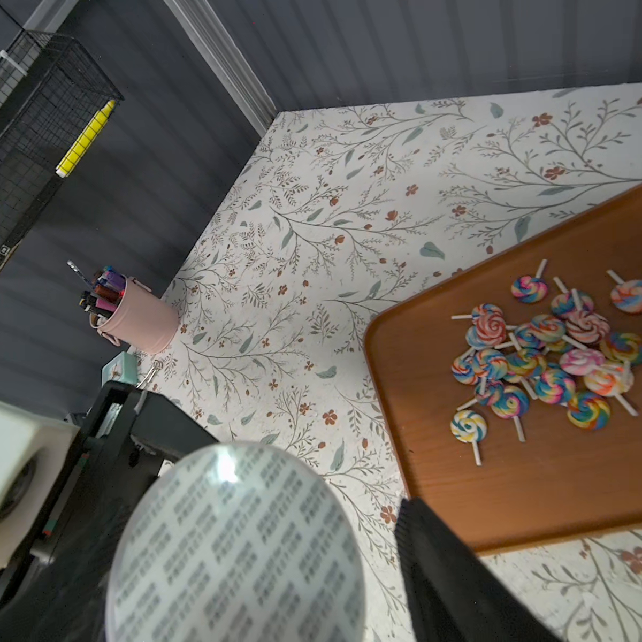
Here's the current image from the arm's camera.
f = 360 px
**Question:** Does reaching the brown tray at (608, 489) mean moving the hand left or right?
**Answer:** Right.

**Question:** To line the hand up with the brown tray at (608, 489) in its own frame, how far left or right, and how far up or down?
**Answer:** Right 232 mm, down 124 mm.

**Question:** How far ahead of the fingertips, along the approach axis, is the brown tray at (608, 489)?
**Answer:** 112 mm.

